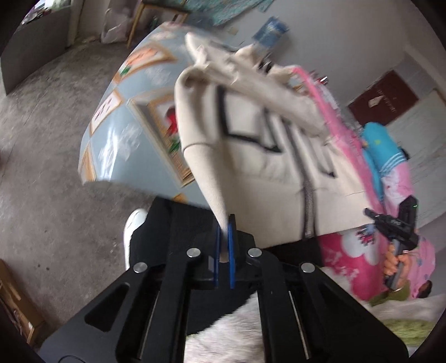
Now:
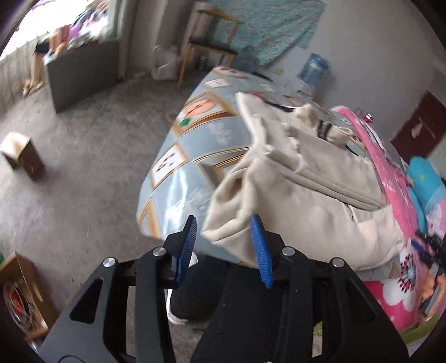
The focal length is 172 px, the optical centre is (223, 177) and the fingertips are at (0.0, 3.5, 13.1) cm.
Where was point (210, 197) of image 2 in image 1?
[141, 131]
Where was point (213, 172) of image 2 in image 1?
[147, 109]
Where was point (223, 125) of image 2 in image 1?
[161, 68]
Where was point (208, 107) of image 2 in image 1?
[149, 56]
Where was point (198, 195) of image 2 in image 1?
[130, 131]
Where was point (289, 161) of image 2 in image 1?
[224, 75]
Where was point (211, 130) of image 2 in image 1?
[149, 74]
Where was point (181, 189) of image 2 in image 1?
[115, 128]
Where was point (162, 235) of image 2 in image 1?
[95, 176]
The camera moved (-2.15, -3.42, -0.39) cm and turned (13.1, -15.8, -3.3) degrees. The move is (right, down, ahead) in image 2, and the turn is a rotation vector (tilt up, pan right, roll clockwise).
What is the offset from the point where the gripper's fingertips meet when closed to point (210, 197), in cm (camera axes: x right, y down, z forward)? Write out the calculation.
Same point in image 1: (141, 131)
Lens distortion: too large to triangulate
Depth: about 19.5 cm
Right of the camera = (x - centre x) * depth / focal length = (210 - 223) * 19.5 / 172 = -1.5 cm
Down from the camera = (y - centre y) * depth / focal length = (197 - 177) * 19.5 / 172 = 2.3 cm
From the fingertips = (right, down, depth) - fingertips = (-1.5, 2.3, 19.5) - (0.0, 3.5, 13.1) = (-1.5, -1.2, 6.4) cm
If I closed now, would that point be between the fingertips? no
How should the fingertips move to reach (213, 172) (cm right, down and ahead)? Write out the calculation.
Same point in image 1: (147, 109)
Lens distortion: too large to triangulate
Depth: about 21.9 cm
Right of the camera = (x - centre x) * depth / focal length = (213 - 223) * 21.9 / 172 = -1.3 cm
Down from the camera = (y - centre y) * depth / focal length = (172 - 177) * 21.9 / 172 = -0.6 cm
From the fingertips = (right, down, depth) - fingertips = (-1.3, -0.6, 21.9) - (0.0, 3.5, 13.1) = (-1.3, -4.1, 8.8) cm
If I closed now, would that point be between the fingertips? no
